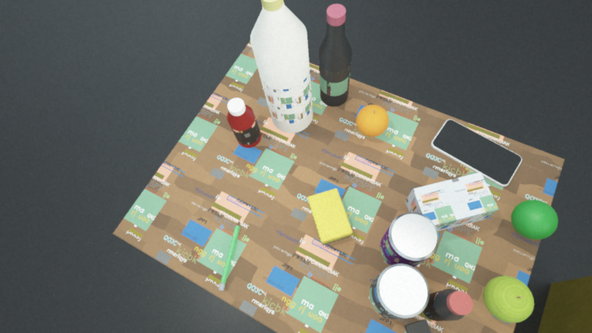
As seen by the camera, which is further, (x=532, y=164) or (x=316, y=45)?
(x=316, y=45)

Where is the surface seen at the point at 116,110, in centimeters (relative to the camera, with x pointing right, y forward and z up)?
(-83.1, 169.6, 26.2)

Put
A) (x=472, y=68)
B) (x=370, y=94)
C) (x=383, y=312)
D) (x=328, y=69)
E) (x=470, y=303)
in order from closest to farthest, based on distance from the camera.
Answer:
1. (x=470, y=303)
2. (x=383, y=312)
3. (x=328, y=69)
4. (x=370, y=94)
5. (x=472, y=68)

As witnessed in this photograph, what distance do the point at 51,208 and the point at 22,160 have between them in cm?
29.8

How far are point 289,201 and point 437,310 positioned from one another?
310 mm

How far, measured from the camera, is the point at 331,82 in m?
0.699

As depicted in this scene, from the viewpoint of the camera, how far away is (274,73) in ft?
1.902

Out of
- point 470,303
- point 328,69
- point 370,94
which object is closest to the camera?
point 470,303

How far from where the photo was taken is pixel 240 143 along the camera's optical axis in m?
0.749

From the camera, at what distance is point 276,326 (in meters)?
0.616

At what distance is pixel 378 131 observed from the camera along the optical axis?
70.2cm

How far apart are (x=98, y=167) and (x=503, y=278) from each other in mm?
1564

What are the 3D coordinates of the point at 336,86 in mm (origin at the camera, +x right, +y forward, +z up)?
(79, 711, 155)

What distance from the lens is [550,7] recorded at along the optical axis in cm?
172.6

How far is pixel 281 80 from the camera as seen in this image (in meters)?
0.595

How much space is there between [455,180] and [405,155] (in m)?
0.123

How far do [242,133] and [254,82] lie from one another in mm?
175

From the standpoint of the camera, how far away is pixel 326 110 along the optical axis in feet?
2.541

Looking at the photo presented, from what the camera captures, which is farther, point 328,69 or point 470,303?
point 328,69

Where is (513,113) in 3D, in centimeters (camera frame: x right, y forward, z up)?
(90.6, 152.5, 22.1)

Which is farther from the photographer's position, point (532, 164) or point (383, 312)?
point (532, 164)

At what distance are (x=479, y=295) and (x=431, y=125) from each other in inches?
12.90

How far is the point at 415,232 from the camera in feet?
1.806
